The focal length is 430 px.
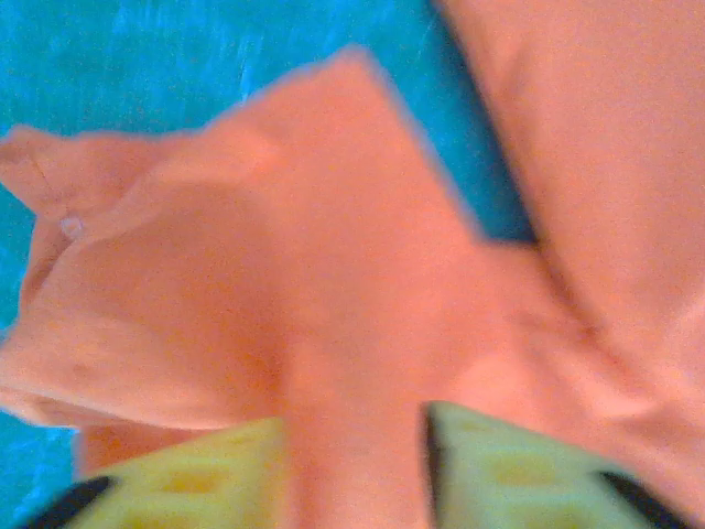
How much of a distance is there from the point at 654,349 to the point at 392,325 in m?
0.107

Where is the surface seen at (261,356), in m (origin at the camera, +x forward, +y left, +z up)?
(0.151, 0.030, -0.032)

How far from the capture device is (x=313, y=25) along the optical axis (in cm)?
15.7

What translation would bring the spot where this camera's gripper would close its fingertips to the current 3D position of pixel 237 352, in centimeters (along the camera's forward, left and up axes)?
(5.6, 3.9, 0.5)

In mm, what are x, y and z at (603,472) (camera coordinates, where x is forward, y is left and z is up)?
(63, -37, -30)

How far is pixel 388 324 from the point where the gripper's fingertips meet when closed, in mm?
70

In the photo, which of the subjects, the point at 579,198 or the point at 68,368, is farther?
the point at 579,198

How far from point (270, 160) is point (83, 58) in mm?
73

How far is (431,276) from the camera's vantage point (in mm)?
166

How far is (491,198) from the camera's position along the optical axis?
0.562ft

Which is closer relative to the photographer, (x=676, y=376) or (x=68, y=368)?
(x=68, y=368)

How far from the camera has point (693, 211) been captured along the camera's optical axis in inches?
6.33

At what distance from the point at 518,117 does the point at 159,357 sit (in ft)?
0.518

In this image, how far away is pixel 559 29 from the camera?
16.4 centimetres

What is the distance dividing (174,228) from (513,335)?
0.444 feet

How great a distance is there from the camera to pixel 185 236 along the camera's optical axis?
0.148 meters

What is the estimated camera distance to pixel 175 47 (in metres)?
0.152

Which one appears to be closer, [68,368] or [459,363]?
[68,368]

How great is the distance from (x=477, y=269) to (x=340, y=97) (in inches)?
3.28

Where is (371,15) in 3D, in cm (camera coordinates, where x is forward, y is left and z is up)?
(16.0, -0.9, 9.3)

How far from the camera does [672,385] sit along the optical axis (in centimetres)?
17.6

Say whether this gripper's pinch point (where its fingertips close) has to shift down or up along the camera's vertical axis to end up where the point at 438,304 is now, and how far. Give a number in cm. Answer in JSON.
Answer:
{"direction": "up", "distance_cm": 2.0}

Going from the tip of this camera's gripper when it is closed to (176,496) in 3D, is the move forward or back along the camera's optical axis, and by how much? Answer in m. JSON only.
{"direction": "back", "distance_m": 0.034}

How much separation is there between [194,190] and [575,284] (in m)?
0.148

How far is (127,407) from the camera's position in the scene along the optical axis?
0.460 ft
